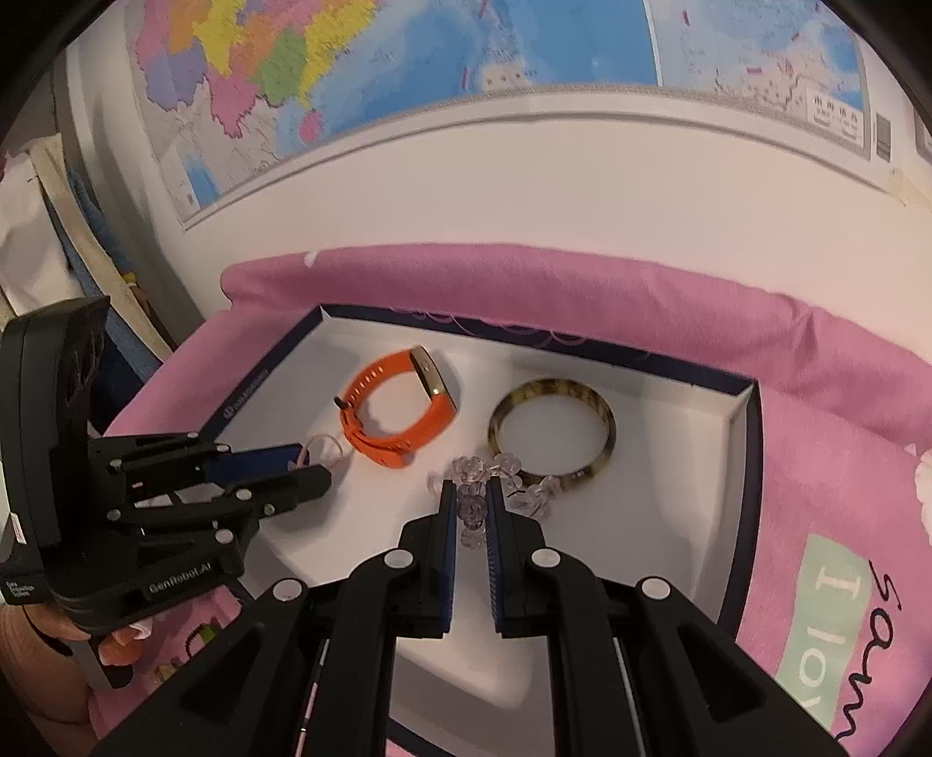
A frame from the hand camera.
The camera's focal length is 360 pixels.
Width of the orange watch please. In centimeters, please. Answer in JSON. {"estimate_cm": 5.9}
